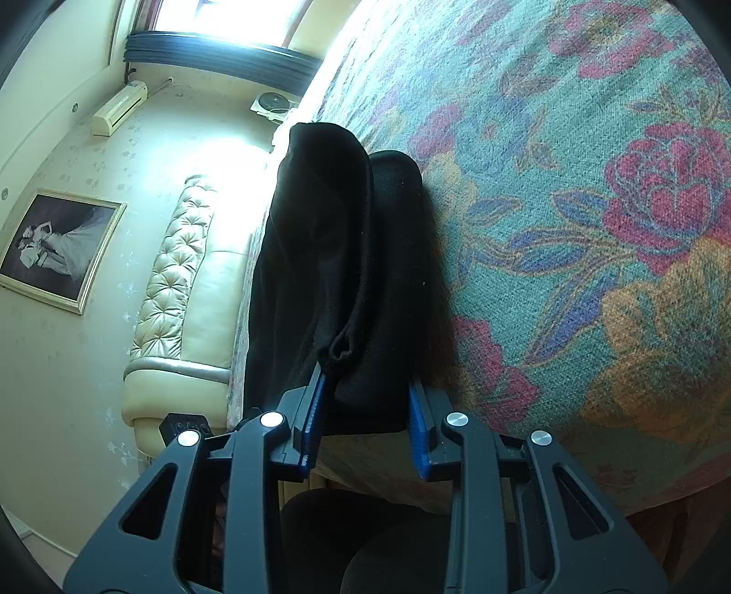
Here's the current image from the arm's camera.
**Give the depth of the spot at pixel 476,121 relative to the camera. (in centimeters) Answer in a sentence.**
From the lens, the spot at pixel 476,121 is about 15.6 cm away.

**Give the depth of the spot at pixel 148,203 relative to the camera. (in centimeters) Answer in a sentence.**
From the lens, the spot at pixel 148,203 is about 162.4 cm away.

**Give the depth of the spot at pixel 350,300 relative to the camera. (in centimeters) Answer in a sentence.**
From the lens, the spot at pixel 350,300 is about 14.1 cm away.

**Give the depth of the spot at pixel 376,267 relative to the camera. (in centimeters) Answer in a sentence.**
From the lens, the spot at pixel 376,267 is about 14.3 cm away.

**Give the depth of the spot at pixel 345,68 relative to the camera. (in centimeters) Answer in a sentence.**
From the lens, the spot at pixel 345,68 is about 60.2 cm away.

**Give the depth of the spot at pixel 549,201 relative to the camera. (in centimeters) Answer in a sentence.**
From the lens, the spot at pixel 549,201 is about 10.6 cm away.

